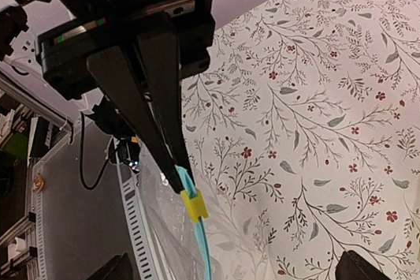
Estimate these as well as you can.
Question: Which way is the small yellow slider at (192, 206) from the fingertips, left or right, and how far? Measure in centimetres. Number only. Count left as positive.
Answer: +1.9

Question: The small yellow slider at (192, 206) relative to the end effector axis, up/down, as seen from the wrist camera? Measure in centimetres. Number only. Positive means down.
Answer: -0.5

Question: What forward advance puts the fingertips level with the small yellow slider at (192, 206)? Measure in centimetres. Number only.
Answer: 3.2

